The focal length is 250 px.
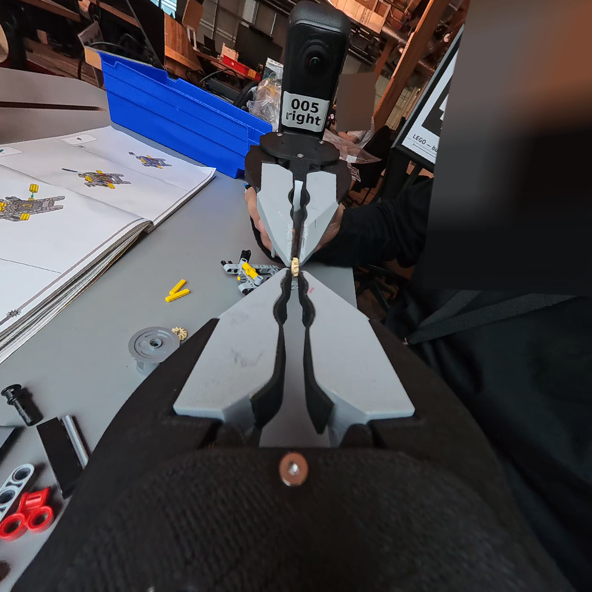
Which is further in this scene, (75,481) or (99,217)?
(99,217)

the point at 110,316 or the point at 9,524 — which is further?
the point at 110,316

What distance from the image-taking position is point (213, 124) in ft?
1.527

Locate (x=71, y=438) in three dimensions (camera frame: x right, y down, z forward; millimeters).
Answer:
(-114, 72, 126)

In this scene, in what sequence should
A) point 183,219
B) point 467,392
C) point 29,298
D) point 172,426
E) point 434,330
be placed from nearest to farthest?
point 172,426 → point 29,298 → point 467,392 → point 434,330 → point 183,219

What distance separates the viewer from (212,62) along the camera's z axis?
3252 mm

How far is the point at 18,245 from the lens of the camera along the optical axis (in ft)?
0.634

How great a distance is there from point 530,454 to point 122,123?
0.764 m

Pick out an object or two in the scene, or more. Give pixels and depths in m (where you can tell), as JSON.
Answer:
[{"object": "grey table", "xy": [198, 230], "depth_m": 0.323}, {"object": "grey wheel hub", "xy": [154, 344], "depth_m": 0.165}, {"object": "open instruction book", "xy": [80, 208], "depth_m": 0.246}, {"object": "blue bin", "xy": [179, 118], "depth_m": 0.470}, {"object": "small tan gear", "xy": [295, 266]}]

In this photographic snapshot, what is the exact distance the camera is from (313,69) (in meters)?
0.189

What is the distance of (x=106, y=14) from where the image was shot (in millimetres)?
2340

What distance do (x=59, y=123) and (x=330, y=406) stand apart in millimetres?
593

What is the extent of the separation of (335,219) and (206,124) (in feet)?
1.229

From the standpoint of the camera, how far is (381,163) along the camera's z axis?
2718 mm

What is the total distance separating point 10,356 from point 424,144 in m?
0.979

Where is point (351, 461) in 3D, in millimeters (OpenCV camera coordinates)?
(11, 34, 51)

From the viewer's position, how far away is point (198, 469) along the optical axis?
50 mm

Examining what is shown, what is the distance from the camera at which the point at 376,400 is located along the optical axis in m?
0.067
